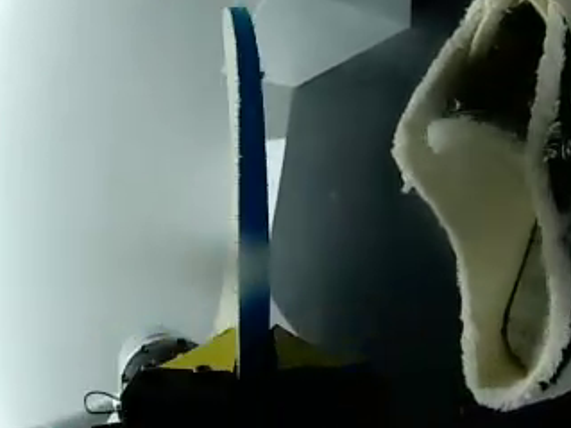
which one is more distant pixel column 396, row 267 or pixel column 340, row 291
pixel column 340, row 291

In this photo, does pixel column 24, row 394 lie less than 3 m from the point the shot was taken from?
yes

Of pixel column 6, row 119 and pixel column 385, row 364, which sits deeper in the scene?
pixel column 6, row 119

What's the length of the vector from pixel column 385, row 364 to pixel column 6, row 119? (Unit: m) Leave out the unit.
1.543

